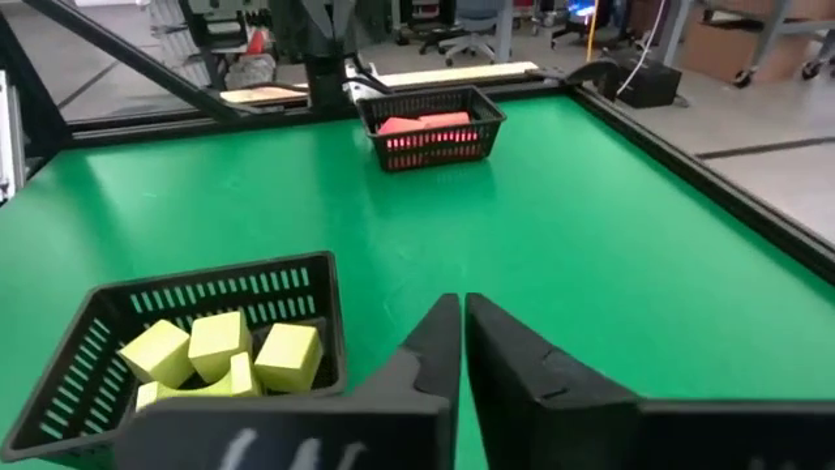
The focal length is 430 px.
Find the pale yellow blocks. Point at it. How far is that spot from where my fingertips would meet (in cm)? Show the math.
Where the fingertips would meet: pixel (462, 310), depth ≈ 10.9 cm
Pale yellow blocks: pixel (214, 346), depth ≈ 24.8 cm
Forward = object depth - fingertip depth = 24.8 - 10.9 = 13.9 cm
Right of the fingertips ≈ -13.2 cm
Down from the fingertips ≈ 4.5 cm
Straight-line distance = sqrt(forward^2 + right^2 + down^2) = sqrt(13.9^2 + (-13.2)^2 + 4.5^2) = 19.7 cm
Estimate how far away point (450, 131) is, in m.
0.452
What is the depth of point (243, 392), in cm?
22.9
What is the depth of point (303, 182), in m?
0.468
